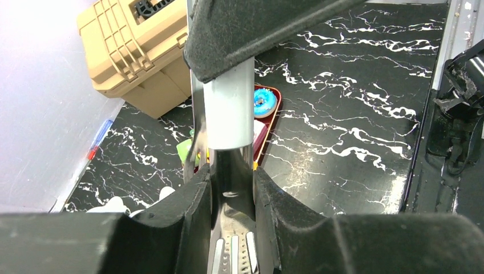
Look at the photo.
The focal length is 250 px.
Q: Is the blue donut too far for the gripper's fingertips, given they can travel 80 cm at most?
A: Nope.
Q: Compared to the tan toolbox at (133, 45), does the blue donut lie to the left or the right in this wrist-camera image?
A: Right.
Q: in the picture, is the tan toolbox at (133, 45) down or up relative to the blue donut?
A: Up.
